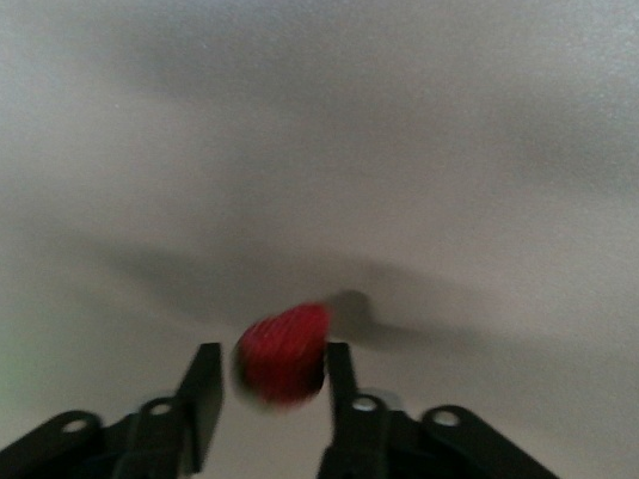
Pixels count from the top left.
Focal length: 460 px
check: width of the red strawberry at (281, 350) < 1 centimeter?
Nope
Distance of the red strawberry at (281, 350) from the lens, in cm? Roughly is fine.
14
